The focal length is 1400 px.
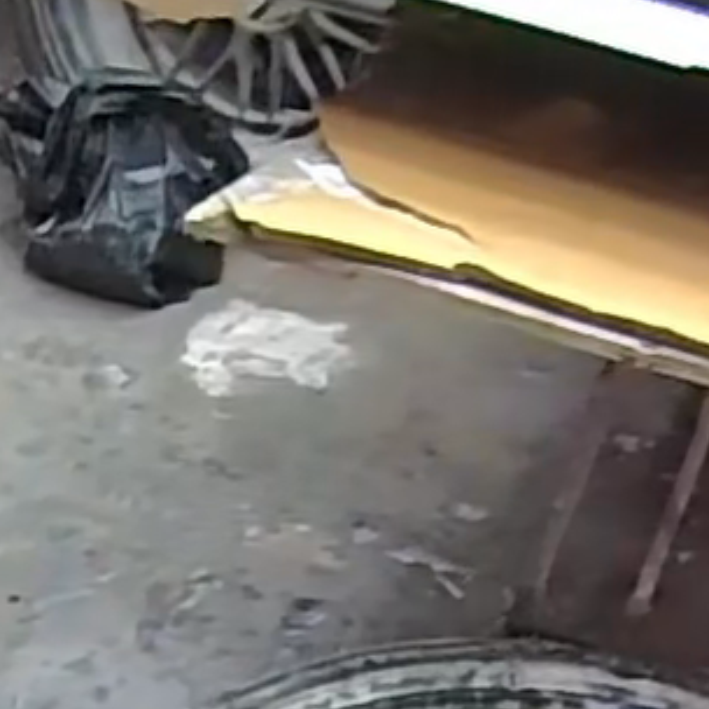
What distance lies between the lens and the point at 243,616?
51.32 inches

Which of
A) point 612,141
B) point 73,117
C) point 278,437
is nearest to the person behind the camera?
point 612,141

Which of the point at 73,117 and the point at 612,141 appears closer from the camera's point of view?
the point at 612,141

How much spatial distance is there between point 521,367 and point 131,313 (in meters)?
0.495

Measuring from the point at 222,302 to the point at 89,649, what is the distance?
2.178ft

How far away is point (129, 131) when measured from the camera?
1787 mm

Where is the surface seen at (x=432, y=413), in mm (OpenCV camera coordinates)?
(89, 69, 1610)

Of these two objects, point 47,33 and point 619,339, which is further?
point 47,33

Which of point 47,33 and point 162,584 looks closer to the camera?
point 162,584

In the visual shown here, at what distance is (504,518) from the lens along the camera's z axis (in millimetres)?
1467

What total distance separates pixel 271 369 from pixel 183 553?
0.371m

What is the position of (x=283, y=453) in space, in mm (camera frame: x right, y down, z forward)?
(-77, 108, 1524)

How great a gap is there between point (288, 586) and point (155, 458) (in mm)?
251

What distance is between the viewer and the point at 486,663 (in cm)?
90.8

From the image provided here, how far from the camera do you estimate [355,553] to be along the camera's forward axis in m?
1.394

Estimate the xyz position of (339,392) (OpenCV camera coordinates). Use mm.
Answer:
(-18, 46, 1650)

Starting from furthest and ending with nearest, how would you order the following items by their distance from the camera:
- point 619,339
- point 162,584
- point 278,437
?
point 278,437
point 162,584
point 619,339

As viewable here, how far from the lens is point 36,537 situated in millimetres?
1357

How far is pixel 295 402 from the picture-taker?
5.344 feet

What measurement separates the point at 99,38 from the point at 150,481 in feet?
2.539

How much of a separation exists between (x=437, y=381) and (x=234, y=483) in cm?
32.4

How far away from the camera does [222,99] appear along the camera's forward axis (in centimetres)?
201.6

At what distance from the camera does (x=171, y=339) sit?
67.96 inches
